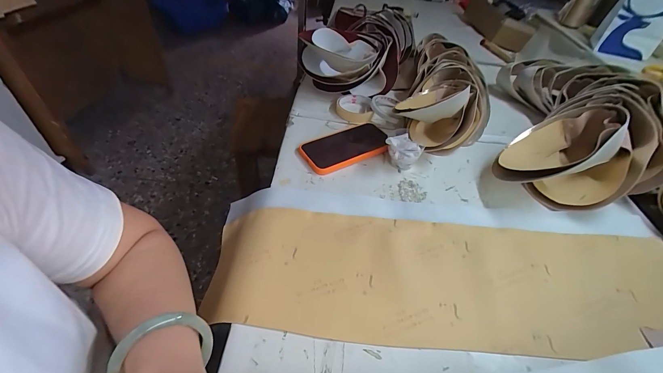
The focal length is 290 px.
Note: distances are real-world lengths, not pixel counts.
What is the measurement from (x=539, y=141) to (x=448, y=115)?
167 mm

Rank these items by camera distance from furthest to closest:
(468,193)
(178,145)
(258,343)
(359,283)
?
(178,145) → (468,193) → (359,283) → (258,343)

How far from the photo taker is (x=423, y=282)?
0.363m

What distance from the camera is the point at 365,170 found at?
51.0 cm

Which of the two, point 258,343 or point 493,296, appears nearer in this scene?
point 258,343

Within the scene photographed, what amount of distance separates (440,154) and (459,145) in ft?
0.135

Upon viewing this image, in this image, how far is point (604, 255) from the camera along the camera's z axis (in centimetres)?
41.0

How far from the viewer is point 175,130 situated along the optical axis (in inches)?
66.97

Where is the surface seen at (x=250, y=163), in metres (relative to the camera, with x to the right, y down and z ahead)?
(-0.403, -0.115, 1.458)

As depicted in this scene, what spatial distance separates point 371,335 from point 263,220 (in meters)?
0.198

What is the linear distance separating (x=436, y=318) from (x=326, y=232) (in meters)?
0.167

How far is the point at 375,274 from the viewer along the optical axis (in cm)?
36.6

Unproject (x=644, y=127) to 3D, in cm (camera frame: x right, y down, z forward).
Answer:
(50.4, -9.5, 47.4)

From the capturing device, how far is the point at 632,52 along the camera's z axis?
2.653 ft

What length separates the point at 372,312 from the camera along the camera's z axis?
1.092 feet

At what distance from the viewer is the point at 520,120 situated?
663 mm

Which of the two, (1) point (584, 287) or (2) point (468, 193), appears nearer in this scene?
(1) point (584, 287)

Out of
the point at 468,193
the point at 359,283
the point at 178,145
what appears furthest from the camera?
the point at 178,145

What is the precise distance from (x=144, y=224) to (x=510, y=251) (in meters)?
0.453

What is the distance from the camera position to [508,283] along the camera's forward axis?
0.371m

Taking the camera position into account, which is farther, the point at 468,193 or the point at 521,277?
the point at 468,193

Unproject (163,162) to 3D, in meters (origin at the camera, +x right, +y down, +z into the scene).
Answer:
(-0.849, -0.122, 1.491)

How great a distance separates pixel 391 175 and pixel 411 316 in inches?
9.32
